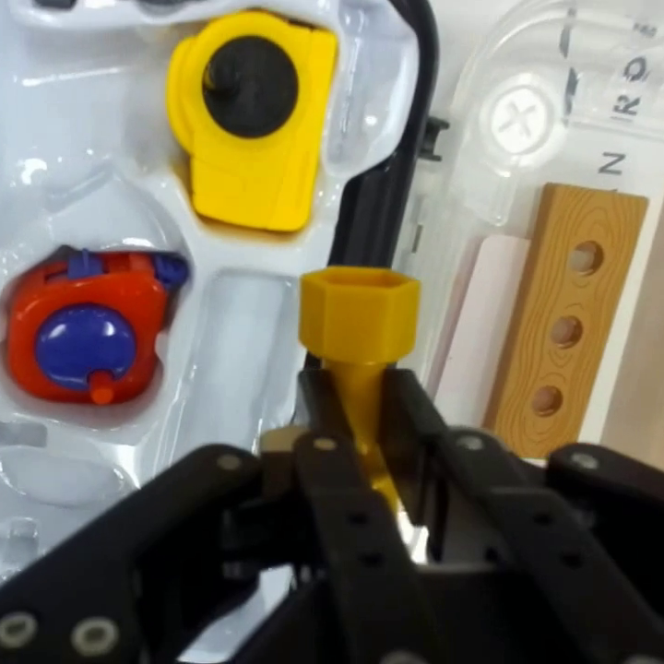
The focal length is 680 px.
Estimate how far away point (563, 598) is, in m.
0.080
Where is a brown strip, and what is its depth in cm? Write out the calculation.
Position in the image: (576, 295)
Edges: (514, 310), (608, 333)
Apparent span = √((608 − 514)² + (333 − 310)²) = 97 px
Actual span ≈ 3.8 cm
Distance = focal length × actual span / apparent span = 680 × 3.8 / 97 = 26.6 cm
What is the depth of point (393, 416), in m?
0.157
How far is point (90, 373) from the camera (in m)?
0.230
